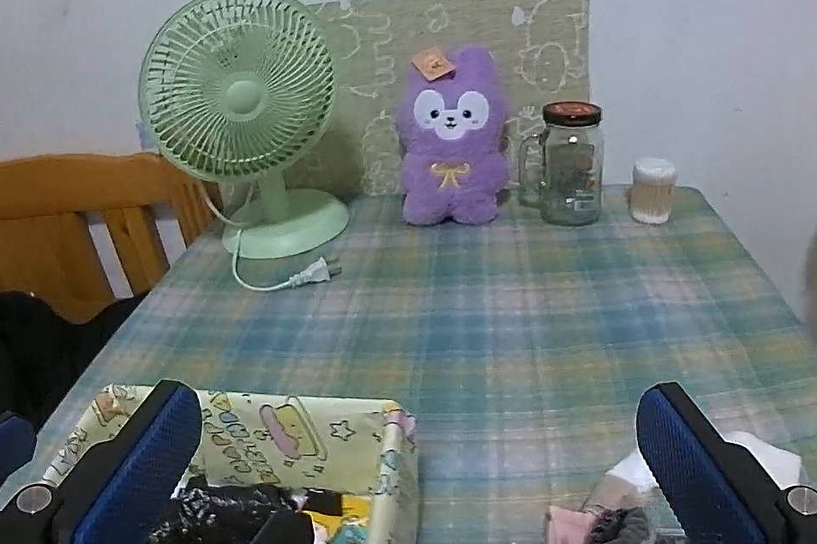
Question: If you measured the purple plush with a tape, what would you get along its longest side in centimeters? Tell me briefly.
Answer: End to end, the purple plush spans about 21.1 centimetres.

Question: Could you tell me the width of the purple plush in centimeters? Tell me briefly.
Answer: The purple plush is approximately 12.7 centimetres in width.

Question: How far off is the green fan from whoever took this picture in centimeters? Tell me briefly.
Answer: The z-distance from the camera to the green fan is 49.2 centimetres.

